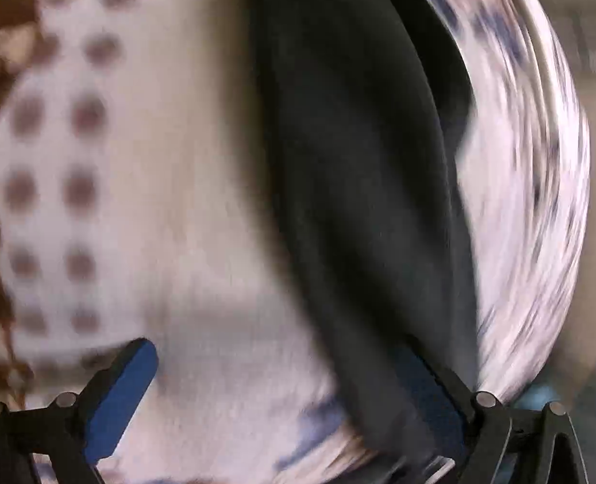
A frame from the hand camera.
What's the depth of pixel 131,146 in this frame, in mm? 77
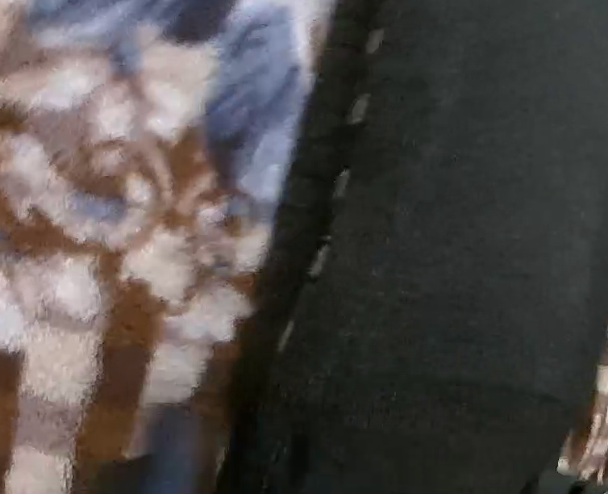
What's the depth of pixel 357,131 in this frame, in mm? 155
